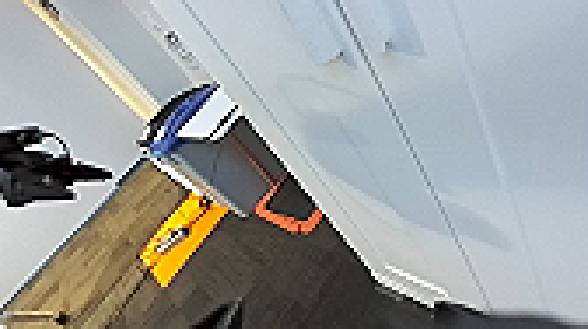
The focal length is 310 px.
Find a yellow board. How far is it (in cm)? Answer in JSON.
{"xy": [162, 264], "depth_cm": 190.4}
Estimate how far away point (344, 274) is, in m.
1.200
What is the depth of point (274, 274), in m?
1.391
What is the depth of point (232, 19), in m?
0.453
